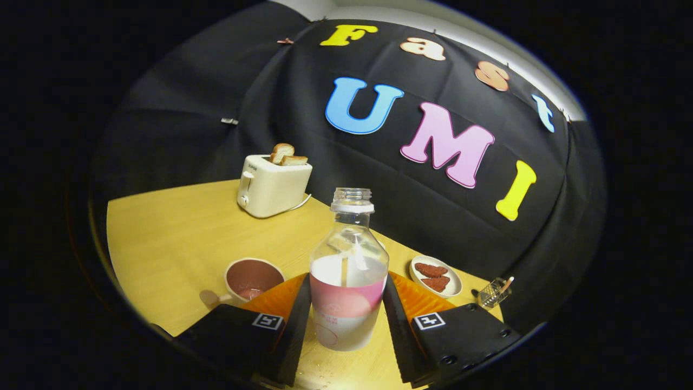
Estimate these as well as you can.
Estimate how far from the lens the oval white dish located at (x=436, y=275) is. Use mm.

It's about 431mm away.

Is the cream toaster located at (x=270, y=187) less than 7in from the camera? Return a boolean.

False

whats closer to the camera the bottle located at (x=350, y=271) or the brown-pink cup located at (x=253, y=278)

Should be the bottle.

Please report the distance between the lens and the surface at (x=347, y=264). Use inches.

Close to 4.1in.

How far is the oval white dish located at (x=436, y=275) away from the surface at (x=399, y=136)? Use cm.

About 57.9cm.

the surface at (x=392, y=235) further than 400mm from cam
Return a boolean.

True

